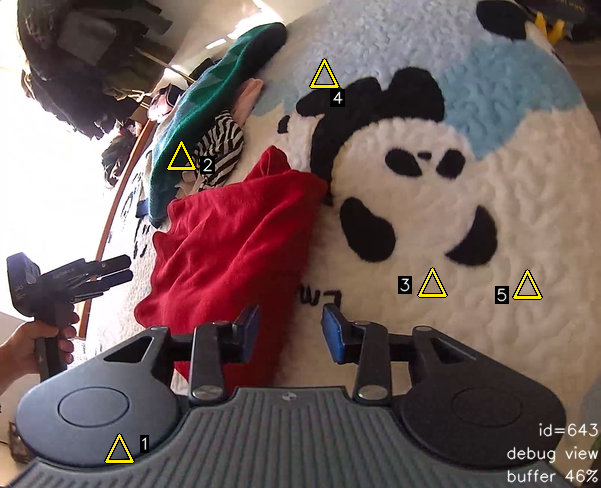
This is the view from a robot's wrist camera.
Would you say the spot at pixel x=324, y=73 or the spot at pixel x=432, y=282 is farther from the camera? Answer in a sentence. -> For the spot at pixel x=324, y=73 versus the spot at pixel x=432, y=282, the deeper object is the spot at pixel x=324, y=73.
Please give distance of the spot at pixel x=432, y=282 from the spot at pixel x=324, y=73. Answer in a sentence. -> The distance separating the spot at pixel x=432, y=282 and the spot at pixel x=324, y=73 is roughly 0.249 m.
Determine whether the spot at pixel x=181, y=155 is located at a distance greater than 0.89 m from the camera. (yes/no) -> No.
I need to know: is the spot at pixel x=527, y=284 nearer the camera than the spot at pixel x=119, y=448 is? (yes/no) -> No.
